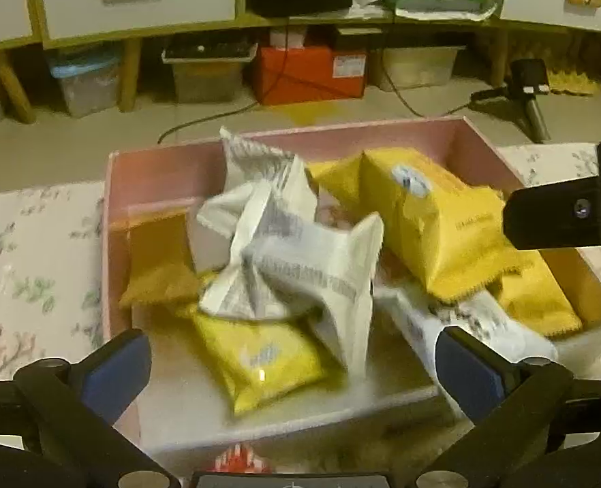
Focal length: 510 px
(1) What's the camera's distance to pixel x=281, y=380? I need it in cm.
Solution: 22.1 centimeters
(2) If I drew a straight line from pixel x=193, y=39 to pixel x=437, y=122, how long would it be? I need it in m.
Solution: 0.734 meters
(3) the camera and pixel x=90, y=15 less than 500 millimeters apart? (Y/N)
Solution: N
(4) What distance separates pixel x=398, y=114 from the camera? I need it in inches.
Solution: 41.1 inches
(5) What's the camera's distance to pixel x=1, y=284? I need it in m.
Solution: 0.280 meters
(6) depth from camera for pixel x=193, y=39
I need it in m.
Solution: 0.937 meters
